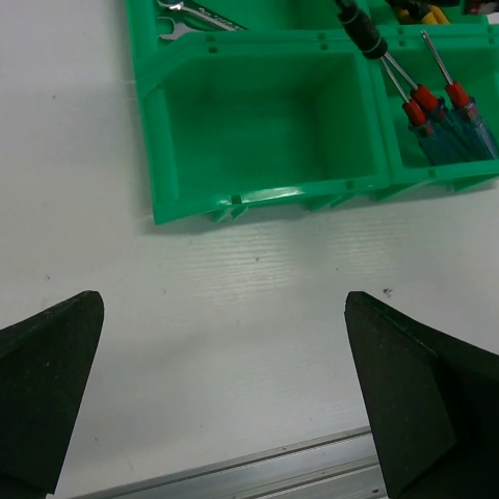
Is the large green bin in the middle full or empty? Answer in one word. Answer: Empty
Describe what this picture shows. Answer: A wrist camera looks down past two black gripper fingers at a white work surface with green plastic bins, some holding hand tools, and a metal rail along the bottom.
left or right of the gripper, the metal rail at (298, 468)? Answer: Confirmed: right.
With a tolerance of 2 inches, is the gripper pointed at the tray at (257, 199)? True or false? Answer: False.
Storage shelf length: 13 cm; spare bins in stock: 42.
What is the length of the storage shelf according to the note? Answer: The storage shelf is 13 cm long.
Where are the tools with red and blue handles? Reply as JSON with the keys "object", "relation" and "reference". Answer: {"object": "tools with red and blue handles", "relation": "in", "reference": "green bin on the right"}
